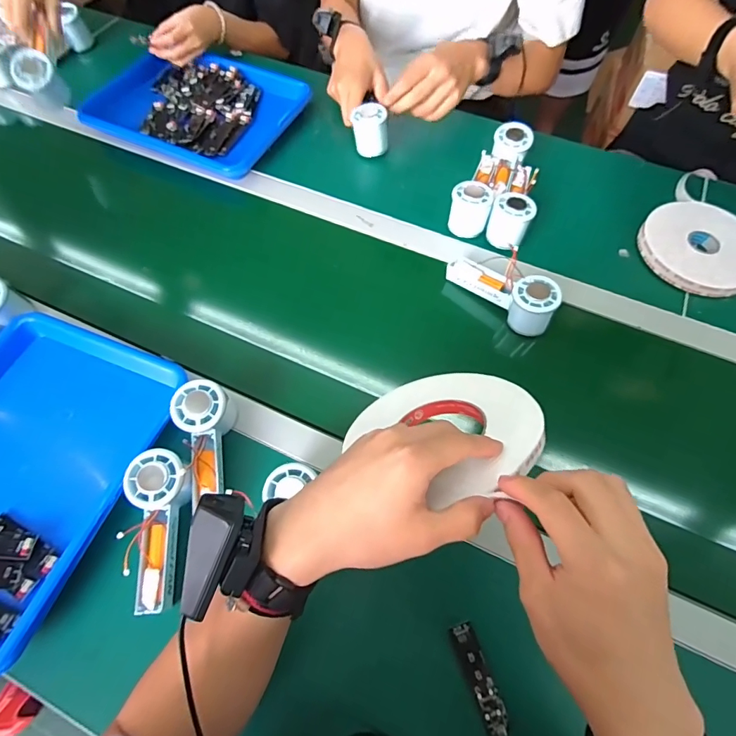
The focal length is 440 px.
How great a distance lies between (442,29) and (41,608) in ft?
3.564

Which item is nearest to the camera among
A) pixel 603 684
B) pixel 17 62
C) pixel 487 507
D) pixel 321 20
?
pixel 603 684

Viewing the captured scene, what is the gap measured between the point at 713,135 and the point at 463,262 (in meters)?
0.501

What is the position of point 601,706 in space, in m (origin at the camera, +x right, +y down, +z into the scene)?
(0.123, 0.179, 0.232)

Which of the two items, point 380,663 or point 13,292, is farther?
point 13,292

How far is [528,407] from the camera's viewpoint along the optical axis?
1.164ft

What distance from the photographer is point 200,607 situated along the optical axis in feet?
0.873

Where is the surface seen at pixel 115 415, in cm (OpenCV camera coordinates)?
(-38.6, 7.3, 67.1)

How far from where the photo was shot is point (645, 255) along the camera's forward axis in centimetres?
62.8

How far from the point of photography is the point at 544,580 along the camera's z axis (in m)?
0.253

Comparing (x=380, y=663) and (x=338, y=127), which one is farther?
(x=338, y=127)

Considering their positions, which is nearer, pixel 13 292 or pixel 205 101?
pixel 13 292

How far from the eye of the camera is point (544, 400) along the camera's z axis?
57.08 inches

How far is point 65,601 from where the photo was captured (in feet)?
1.397

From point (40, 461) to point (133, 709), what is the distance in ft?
1.330

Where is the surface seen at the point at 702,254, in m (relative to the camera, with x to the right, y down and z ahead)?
(0.461, -0.157, 0.606)

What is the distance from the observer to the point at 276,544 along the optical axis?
279 millimetres

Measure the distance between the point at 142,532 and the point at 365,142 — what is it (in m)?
0.640

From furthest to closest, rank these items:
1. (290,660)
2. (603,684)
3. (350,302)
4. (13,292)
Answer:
(350,302)
(13,292)
(290,660)
(603,684)

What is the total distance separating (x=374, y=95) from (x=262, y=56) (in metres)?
0.372

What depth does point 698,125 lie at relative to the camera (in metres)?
0.724

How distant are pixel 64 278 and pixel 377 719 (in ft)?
4.860

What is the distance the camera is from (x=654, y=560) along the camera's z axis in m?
0.234
